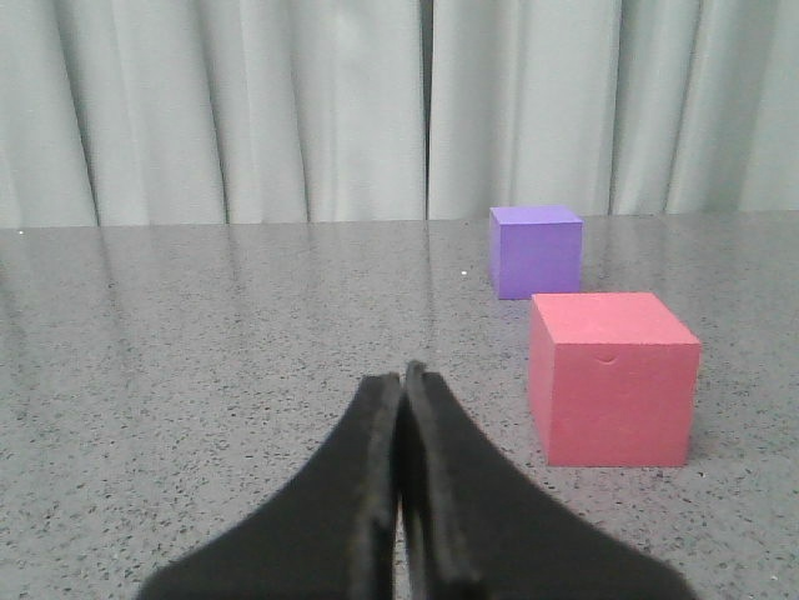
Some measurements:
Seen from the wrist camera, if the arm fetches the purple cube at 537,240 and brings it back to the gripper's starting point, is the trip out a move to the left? No.
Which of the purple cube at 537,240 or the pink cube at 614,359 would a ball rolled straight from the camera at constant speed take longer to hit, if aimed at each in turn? The purple cube.
